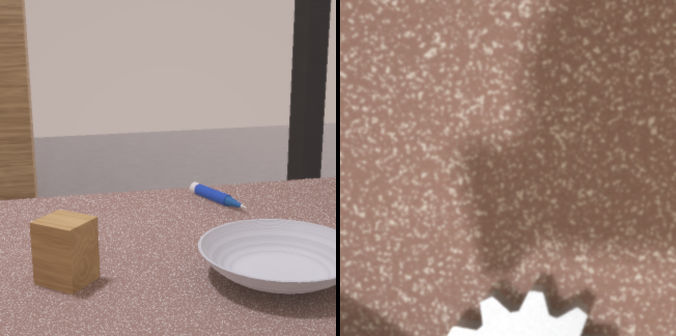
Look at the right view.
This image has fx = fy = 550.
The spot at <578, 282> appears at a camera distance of 16.2 cm.
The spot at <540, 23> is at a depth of 15.7 cm.
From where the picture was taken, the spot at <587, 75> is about 15.6 cm away.
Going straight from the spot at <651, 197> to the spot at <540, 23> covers 5.9 cm.
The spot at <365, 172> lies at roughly 17.0 cm from the camera.
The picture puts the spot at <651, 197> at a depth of 15.6 cm.
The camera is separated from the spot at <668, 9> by 15.0 cm.
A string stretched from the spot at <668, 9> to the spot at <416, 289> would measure 11.0 cm.
